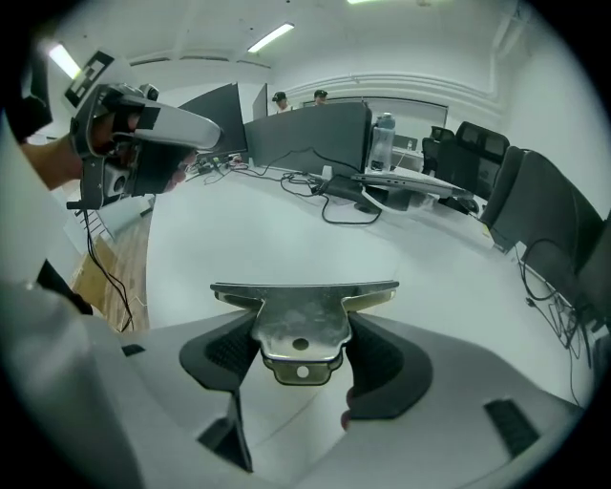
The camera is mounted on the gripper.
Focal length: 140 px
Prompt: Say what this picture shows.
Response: A wide-angle view from a gripper holding a shiny metal clip over a white office table, with another handheld device at the left and people in the background.

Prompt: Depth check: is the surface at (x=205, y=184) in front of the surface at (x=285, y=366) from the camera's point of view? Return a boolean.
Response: False

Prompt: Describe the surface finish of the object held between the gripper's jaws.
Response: Shiny, reflective metal

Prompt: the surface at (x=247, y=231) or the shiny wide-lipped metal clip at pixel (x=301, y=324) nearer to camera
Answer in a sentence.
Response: That's the shiny wide-lipped metal clip at pixel (x=301, y=324).

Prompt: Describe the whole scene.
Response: A gripper with black pads holds a metal clip above a mostly clear white table in a bright office. A hand holds a second grey and black device at the left, and cables, a clear bottle and dark partitions are at the far side of the table. Two people in dark caps are visible behind a partition, and black office chairs are to the right.

